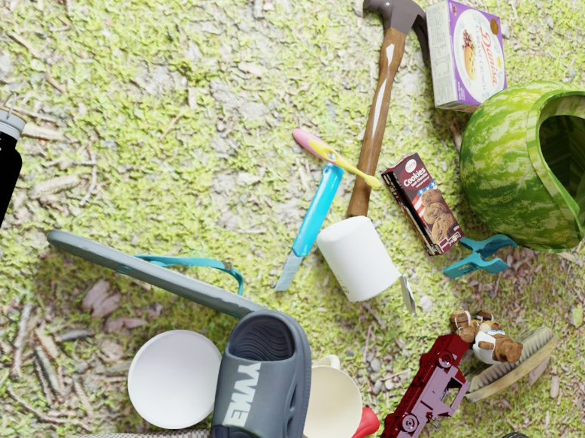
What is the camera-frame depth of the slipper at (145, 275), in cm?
76.7
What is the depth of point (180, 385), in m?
0.768
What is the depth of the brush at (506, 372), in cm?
104.3
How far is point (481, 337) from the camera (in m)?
0.959
